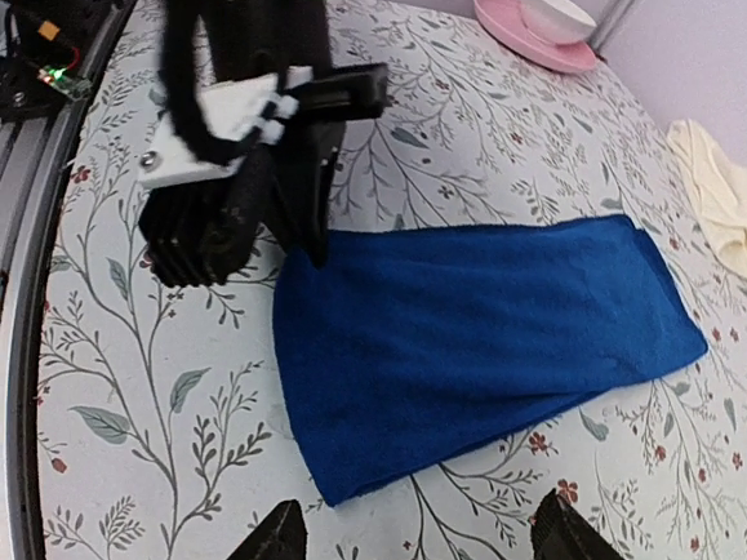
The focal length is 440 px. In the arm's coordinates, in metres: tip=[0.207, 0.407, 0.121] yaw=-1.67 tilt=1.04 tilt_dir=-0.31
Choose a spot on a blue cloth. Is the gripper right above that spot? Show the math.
Blue cloth: at (434, 342)
Going straight down, the gripper lands at: (339, 530)
Error right in the picture ≈ 0.048 m
Error up in the picture ≈ 0.102 m
Picture right, in the arm's axes = (cos(yaw), sin(yaw)) = (cos(-1.67), sin(-1.67)) = (-0.099, -0.995)
Picture up, in the arm's axes = (-sin(yaw), cos(yaw)) = (0.995, -0.099)
Move = error right · picture right + error up · picture up = 0.048 · (-0.099, -0.995) + 0.102 · (0.995, -0.099) = (0.097, -0.058) m
Target = tip + move = (0.207, 0.407) + (0.097, -0.058) = (0.304, 0.349) m
Length of the move = √(0.097² + (-0.058)²) = 0.113 m
Lined up (within 0.02 m)? 0.113 ≥ 0.02, so no
